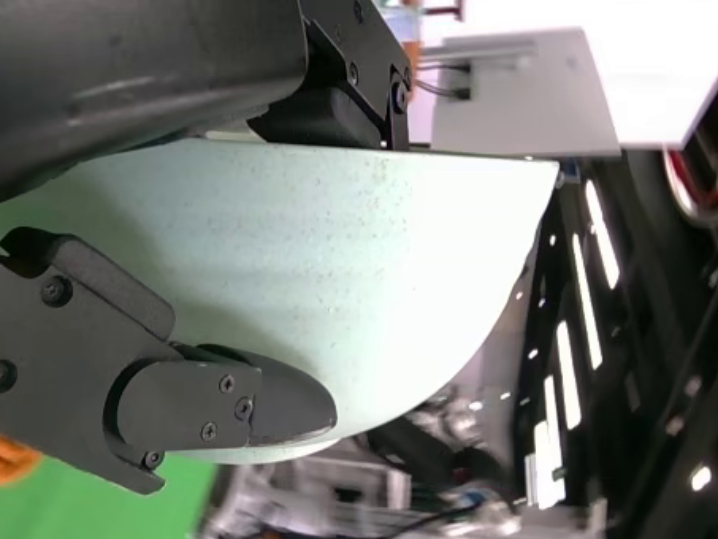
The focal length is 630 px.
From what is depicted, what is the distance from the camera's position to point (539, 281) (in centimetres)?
585.0

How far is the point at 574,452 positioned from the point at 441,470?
467.6 centimetres

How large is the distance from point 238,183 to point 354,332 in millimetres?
42

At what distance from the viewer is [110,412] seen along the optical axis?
92mm

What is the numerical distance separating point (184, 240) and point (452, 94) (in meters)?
1.32

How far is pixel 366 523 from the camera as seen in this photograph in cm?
251.7

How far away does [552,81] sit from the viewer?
1.32 metres

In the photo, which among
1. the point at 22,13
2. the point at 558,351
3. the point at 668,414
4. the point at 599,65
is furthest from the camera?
the point at 558,351

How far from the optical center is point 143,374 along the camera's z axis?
0.09 m

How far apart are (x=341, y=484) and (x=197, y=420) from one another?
323.9 centimetres

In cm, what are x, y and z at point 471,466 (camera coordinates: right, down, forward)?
(35.6, 63.0, 201.7)

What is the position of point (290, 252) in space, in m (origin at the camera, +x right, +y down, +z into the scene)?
(-0.013, -0.003, 0.119)

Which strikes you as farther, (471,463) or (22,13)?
(471,463)

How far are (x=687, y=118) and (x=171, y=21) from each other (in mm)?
2375

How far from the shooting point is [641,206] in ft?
17.94

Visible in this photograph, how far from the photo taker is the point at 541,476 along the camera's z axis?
19.440 feet

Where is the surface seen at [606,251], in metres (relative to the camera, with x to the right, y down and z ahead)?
(2.203, -0.165, 5.673)

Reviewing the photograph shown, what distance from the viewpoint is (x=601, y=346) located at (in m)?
5.89

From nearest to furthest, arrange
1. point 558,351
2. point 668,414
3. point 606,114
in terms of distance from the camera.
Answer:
point 606,114
point 668,414
point 558,351

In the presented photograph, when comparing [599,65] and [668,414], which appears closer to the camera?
[599,65]

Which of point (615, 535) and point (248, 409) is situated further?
point (615, 535)

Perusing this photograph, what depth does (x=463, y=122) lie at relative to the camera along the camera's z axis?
1286mm

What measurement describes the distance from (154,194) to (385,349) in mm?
60
